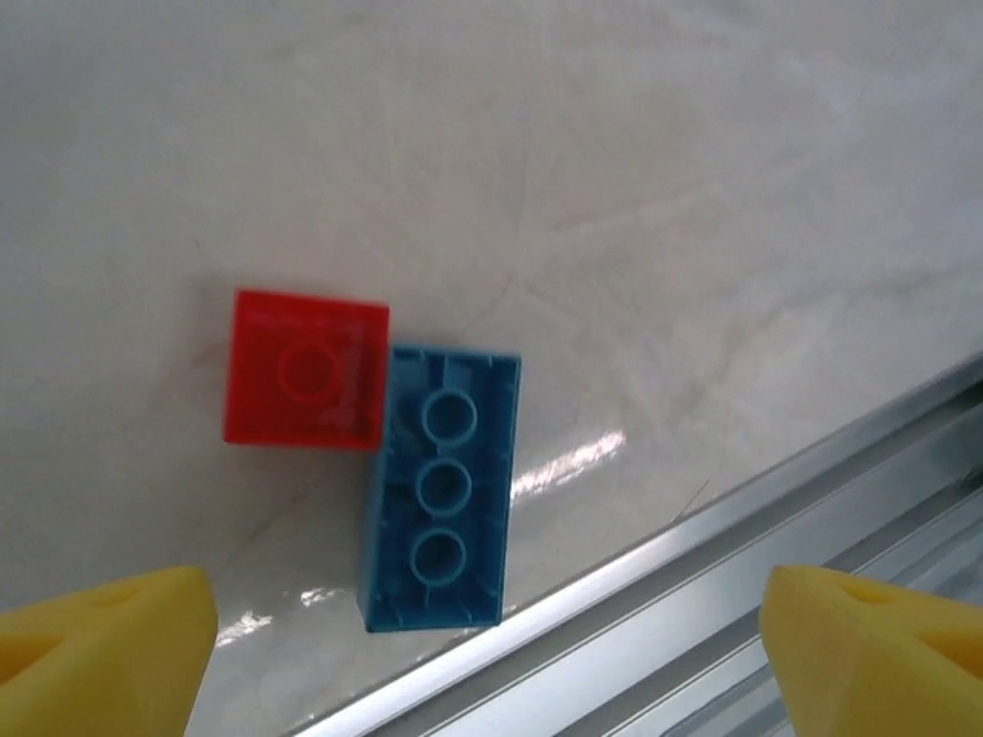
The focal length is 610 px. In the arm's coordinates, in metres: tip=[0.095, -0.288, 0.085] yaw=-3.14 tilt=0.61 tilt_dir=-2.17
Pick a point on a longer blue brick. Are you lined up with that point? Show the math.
Longer blue brick: pixel (441, 489)
Spot straight below the gripper: (413, 535)
Error right in the image ~ 0.007 m
Error up in the image ~ 0.010 m
Image right, in the arm's axes = (cos(yaw), sin(yaw)) = (cos(-3.14), sin(-3.14)) = (-1.000, -0.002)
Image up, in the arm's axes = (-sin(yaw), cos(yaw)) = (0.002, -1.000)
Move = error right * image right + error up * image up = 0.007 * (-1.000, -0.002) + 0.010 * (0.002, -1.000) = (-0.007, -0.010) m
New position = tip + move = (0.095, -0.288) + (-0.007, -0.010) = (0.088, -0.298) m
Length of the move = sqrt((-0.007)**2 + (-0.010)**2) = 0.012 m
Lined up (within 0.02 m)? 0.012 < 0.02, so yes
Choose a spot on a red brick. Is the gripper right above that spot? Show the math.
Red brick: pixel (307, 369)
Spot straight below the gripper: (413, 535)
Error right in the image ~ -0.023 m
Error up in the image ~ 0.037 m
Image right, in the arm's axes = (cos(yaw), sin(yaw)) = (cos(-3.14), sin(-3.14)) = (-1.000, -0.002)
Image up, in the arm's axes = (-sin(yaw), cos(yaw)) = (0.002, -1.000)
Move = error right * image right + error up * image up = -0.023 * (-1.000, -0.002) + 0.037 * (0.002, -1.000) = (0.023, -0.037) m
New position = tip + move = (0.095, -0.288) + (0.023, -0.037) = (0.118, -0.325) m
Length of the move = sqrt(0.023**2 + (-0.037)**2) = 0.044 m
Lined up (within 0.02 m)? 0.044 >= 0.02, so no
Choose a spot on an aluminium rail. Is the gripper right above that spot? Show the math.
Aluminium rail: pixel (738, 568)
Spot straight below the gripper: (413, 535)
Error right in the image ~ 0.110 m
Error up in the image ~ -0.025 m
Image right, in the arm's axes = (cos(yaw), sin(yaw)) = (cos(-3.14), sin(-3.14)) = (-1.000, -0.002)
Image up, in the arm's axes = (-sin(yaw), cos(yaw)) = (0.002, -1.000)
Move = error right * image right + error up * image up = 0.110 * (-1.000, -0.002) + (-0.025) * (0.002, -1.000) = (-0.110, 0.025) m
New position = tip + move = (0.095, -0.288) + (-0.110, 0.025) = (-0.015, -0.263) m
Length of the move = sqrt((-0.110)**2 + 0.025**2) = 0.113 m
Lined up (within 0.02 m)? 0.113 >= 0.02, so no
